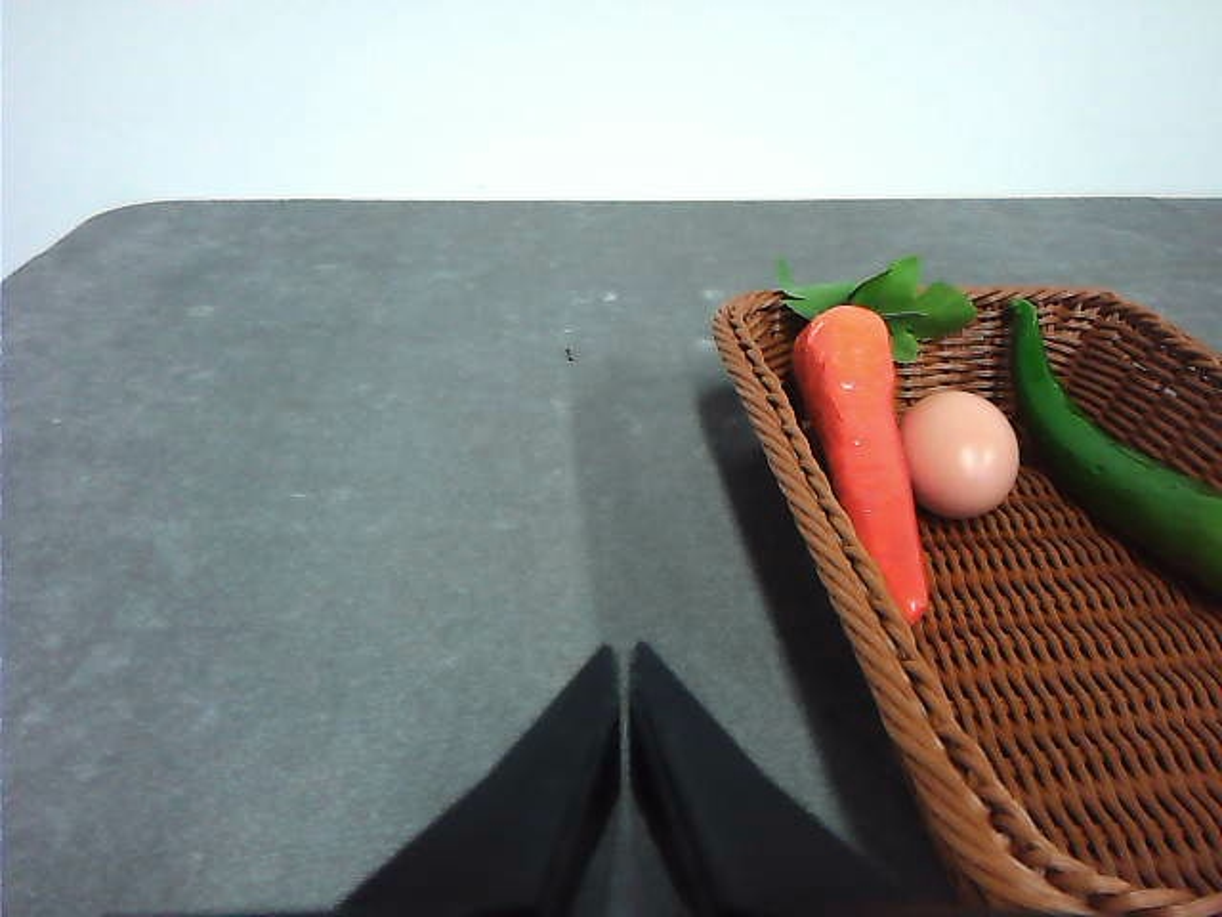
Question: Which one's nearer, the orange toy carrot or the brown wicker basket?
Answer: brown wicker basket

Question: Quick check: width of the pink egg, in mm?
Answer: 40

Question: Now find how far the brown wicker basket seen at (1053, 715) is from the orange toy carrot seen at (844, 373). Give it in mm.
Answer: 138

